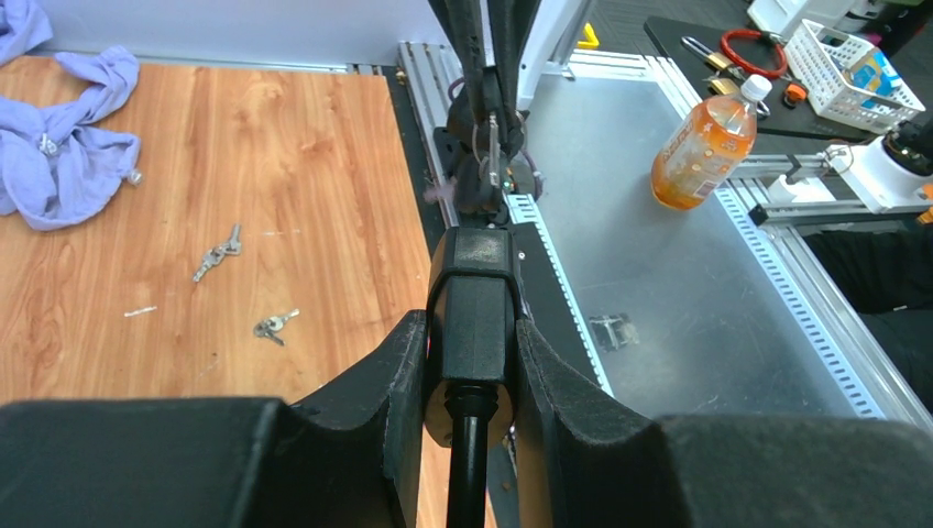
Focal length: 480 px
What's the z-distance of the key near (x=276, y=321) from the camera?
475 millimeters
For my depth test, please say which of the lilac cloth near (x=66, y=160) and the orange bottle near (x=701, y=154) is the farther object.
the orange bottle
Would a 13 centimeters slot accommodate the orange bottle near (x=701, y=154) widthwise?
yep
